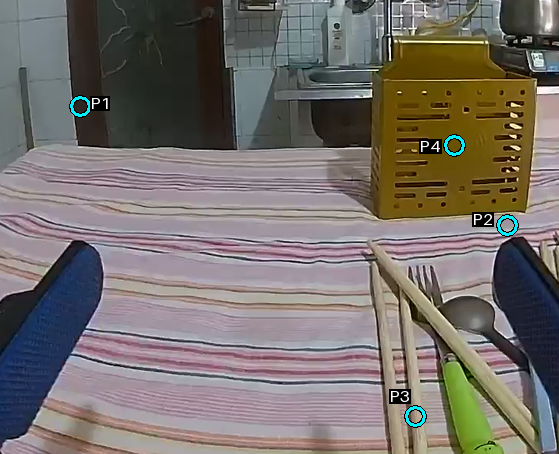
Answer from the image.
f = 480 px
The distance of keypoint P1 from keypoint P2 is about 1756 millimetres.
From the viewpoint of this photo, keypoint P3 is 215 millimetres away.
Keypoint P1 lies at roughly 1757 millimetres from the camera.
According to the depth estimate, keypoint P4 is 407 millimetres from the camera.
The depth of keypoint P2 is 391 millimetres.
